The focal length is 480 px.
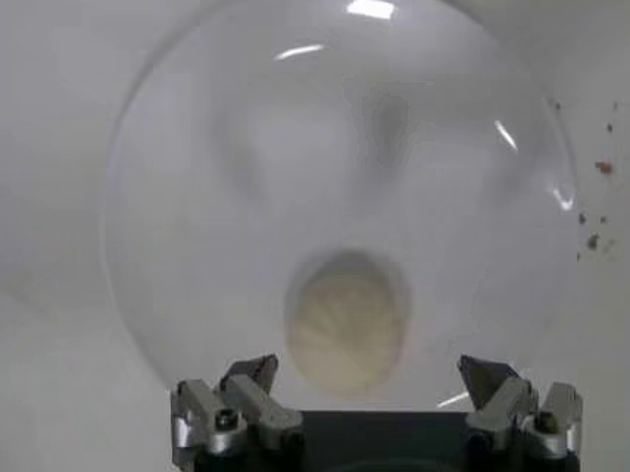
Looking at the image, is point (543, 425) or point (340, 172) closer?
point (543, 425)

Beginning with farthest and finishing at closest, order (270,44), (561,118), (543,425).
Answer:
(561,118), (270,44), (543,425)

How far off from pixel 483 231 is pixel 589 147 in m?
0.105

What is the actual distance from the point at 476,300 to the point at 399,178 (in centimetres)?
10.5

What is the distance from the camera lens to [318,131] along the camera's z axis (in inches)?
13.09

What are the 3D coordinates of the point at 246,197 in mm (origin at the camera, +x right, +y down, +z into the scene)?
(-46, -26, 333)

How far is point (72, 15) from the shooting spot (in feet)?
1.072

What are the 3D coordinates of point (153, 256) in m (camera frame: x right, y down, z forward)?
(-0.105, 0.014, 0.324)

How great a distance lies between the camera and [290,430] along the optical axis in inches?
5.70

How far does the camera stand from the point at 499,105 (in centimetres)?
33.2

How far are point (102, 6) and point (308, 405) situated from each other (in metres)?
0.302

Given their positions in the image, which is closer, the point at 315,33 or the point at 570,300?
the point at 315,33

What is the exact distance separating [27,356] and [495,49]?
1.243 feet

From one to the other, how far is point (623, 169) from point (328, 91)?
0.754 feet

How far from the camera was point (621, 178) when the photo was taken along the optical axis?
13.81 inches

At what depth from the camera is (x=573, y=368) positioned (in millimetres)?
356

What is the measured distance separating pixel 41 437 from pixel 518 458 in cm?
32.5

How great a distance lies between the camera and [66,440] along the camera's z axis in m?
0.338

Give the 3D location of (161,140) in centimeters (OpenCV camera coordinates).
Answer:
(-9.7, -6.1, 31.7)

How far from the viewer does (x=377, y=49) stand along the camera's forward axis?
0.324m

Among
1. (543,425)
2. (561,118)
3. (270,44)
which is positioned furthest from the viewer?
(561,118)

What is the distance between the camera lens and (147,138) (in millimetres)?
314
